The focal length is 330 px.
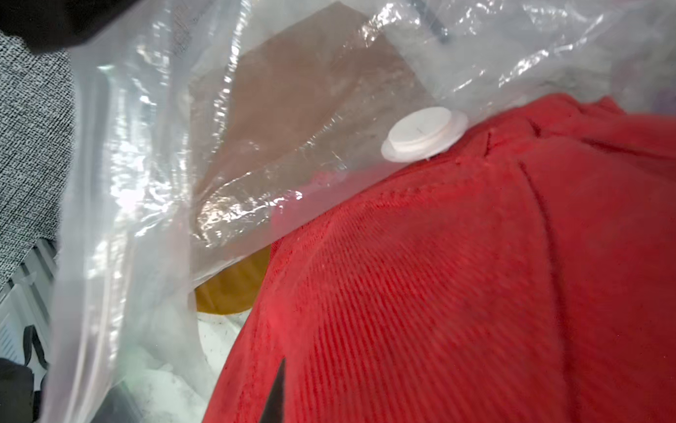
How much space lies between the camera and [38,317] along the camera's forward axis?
0.46 m

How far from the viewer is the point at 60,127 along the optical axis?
48.5cm

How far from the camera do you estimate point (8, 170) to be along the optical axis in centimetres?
45.8

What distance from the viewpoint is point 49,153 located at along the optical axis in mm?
488

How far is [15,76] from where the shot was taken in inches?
16.59

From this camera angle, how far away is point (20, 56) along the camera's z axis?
41.7 centimetres

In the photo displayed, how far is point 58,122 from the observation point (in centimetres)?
48.1

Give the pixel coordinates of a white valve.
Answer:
(422, 133)

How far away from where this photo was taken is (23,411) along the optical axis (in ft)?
0.94
